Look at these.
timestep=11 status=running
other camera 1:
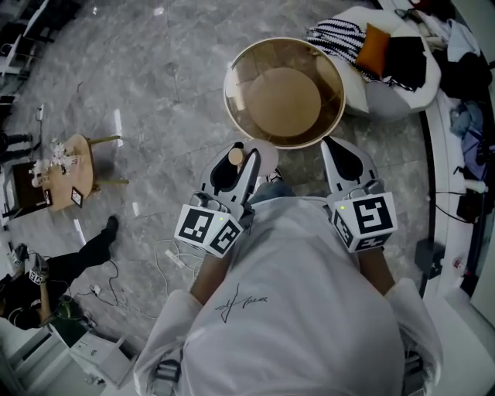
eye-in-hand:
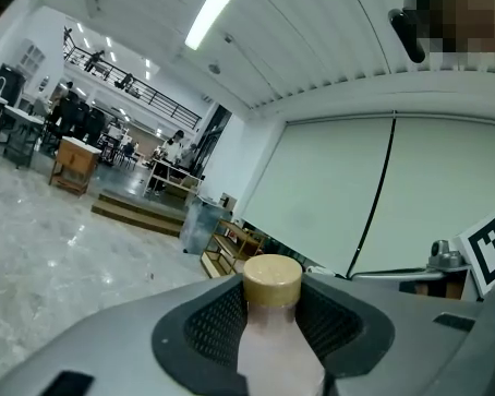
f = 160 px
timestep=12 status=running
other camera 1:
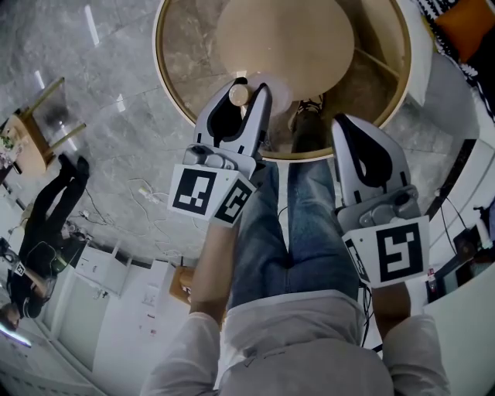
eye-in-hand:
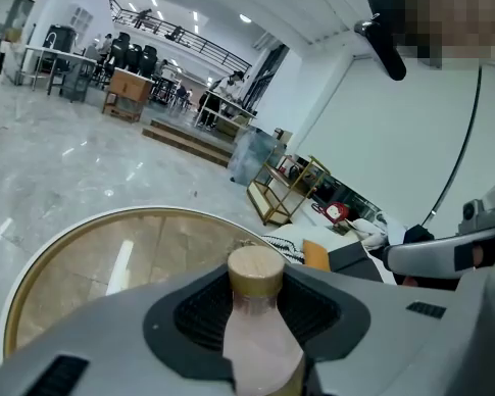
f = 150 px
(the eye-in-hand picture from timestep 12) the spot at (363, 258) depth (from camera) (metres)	0.75
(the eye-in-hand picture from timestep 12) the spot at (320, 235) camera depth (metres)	1.00
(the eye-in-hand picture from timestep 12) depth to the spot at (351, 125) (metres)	1.43
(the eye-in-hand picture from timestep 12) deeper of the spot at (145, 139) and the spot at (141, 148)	spot at (145, 139)
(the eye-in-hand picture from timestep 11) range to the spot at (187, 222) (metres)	2.54
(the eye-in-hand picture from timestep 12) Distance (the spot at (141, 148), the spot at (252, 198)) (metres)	1.41
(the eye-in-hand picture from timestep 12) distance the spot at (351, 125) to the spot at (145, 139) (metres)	2.56
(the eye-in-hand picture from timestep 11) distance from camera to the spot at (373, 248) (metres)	1.17
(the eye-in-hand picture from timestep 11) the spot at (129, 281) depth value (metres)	1.21
